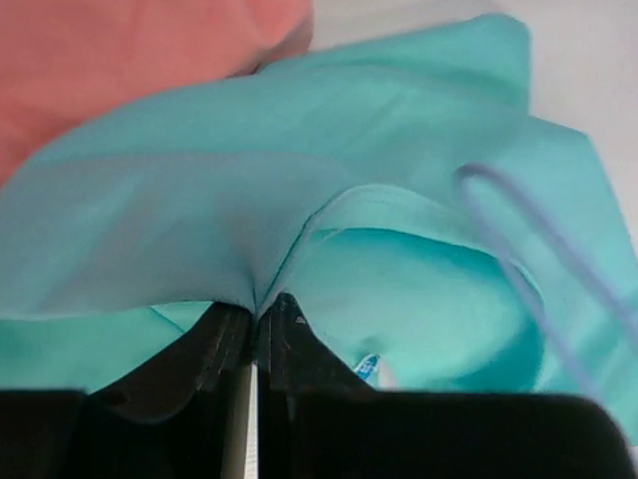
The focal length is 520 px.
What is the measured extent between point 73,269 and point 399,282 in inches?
5.24

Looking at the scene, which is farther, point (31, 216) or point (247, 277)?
point (31, 216)

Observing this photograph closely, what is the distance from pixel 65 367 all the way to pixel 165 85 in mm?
127

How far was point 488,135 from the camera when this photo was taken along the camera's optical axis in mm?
289

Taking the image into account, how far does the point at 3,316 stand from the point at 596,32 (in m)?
0.373

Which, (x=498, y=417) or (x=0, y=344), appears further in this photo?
(x=0, y=344)

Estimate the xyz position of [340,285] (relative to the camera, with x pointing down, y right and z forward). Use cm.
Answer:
(1.9, 0.9, 21.8)

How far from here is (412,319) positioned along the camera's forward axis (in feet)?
0.774

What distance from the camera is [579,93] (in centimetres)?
35.0

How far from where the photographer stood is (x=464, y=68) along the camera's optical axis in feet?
0.946

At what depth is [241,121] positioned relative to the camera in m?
0.221

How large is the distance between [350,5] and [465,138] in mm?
95

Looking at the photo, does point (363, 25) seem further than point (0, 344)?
Yes

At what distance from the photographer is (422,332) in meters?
0.240

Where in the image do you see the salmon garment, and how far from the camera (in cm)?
(57, 36), 21.2 cm

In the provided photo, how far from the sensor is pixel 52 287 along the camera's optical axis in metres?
0.181

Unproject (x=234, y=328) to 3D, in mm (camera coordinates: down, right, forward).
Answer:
(20, -19, 114)

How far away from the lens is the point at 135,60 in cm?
22.1
